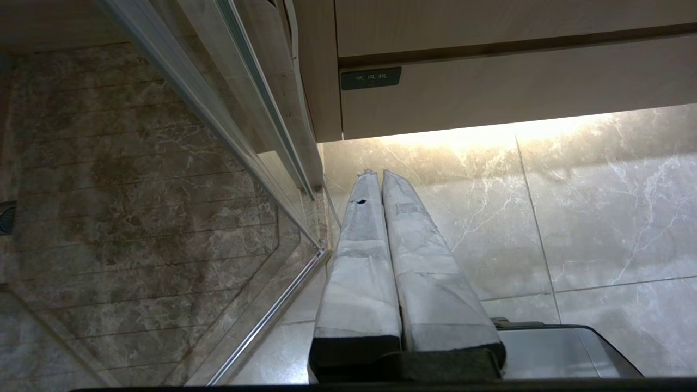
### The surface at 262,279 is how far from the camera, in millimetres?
863 millimetres

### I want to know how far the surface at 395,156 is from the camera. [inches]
38.0 inches

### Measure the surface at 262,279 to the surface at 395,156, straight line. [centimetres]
47.4 centimetres

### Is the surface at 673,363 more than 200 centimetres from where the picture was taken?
no

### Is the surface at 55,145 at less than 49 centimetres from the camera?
no

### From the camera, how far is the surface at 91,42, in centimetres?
101.7 centimetres

